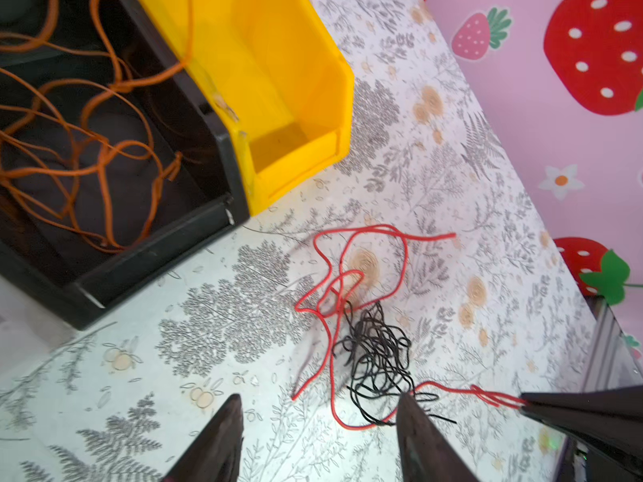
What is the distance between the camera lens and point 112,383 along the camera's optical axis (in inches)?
6.79

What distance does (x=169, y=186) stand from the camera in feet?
0.701

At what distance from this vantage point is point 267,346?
0.728ft

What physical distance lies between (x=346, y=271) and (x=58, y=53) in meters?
0.266

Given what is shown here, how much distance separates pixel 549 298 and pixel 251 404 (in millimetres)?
493

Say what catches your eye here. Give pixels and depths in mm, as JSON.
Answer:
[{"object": "black bin", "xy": [147, 258], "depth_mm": 164}, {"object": "yellow bin", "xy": [302, 83], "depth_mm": 256}]

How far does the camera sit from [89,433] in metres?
0.162

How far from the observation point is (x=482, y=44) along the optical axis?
486mm

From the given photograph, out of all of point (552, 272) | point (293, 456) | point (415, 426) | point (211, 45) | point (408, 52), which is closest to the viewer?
point (415, 426)

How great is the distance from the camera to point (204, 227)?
18.4 cm

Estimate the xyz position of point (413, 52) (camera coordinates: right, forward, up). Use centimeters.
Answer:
(13.7, 41.4, 26.2)

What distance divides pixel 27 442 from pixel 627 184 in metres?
0.742

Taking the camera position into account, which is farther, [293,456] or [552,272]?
[552,272]

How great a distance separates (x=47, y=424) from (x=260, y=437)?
132 millimetres

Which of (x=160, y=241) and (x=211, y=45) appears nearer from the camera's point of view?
(x=160, y=241)

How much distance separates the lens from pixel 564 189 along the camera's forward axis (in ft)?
1.623

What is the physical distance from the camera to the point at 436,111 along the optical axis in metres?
0.408

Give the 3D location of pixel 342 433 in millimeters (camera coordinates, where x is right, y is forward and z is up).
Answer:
(19, 233, -161)
